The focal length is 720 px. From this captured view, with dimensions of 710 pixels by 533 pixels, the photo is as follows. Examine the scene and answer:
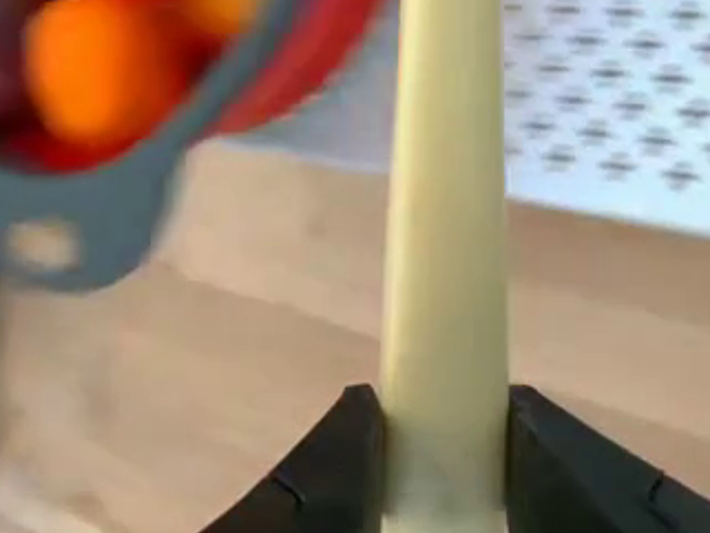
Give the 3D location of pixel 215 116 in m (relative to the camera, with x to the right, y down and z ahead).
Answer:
(-0.031, -0.034, 0.162)

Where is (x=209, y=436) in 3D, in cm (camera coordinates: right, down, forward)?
(-9.4, 11.0, 45.7)

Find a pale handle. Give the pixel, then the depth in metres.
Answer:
[443, 224], 0.086 metres

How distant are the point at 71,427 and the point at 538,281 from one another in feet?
1.235

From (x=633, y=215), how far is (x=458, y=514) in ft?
0.390

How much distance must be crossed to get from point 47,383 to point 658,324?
1.465 ft

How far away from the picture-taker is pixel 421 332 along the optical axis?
92 millimetres

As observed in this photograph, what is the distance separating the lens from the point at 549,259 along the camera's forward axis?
339 mm

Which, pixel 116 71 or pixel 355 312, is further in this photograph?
pixel 355 312

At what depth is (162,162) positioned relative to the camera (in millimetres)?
169

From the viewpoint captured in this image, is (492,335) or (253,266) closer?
(492,335)

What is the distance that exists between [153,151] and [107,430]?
39.5 centimetres

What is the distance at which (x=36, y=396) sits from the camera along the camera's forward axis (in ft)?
1.833

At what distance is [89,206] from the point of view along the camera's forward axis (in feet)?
0.605

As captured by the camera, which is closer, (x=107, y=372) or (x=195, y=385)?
(x=195, y=385)

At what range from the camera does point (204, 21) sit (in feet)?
0.648

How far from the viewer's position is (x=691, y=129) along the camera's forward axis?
0.181 meters

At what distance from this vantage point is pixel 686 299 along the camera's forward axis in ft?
1.000
